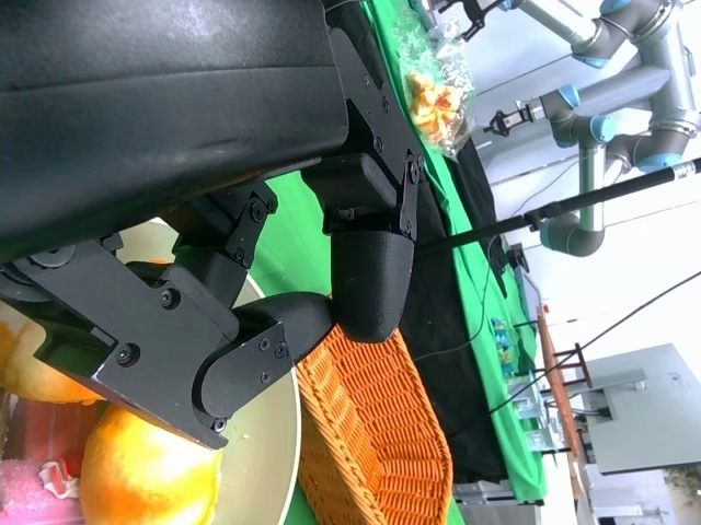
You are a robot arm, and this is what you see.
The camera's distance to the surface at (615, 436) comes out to 133.7 centimeters.
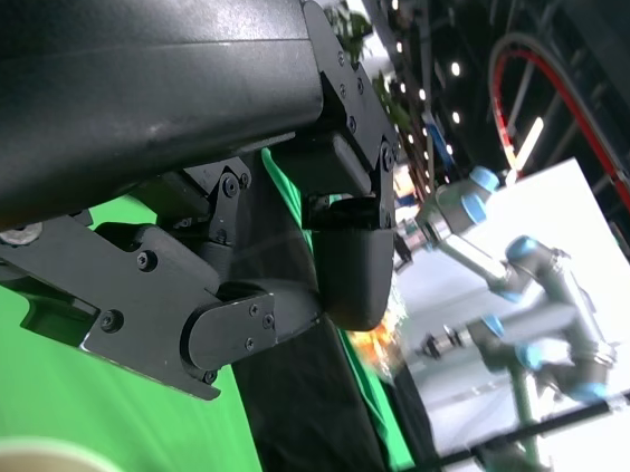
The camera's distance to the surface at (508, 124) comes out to 492.4 centimeters.
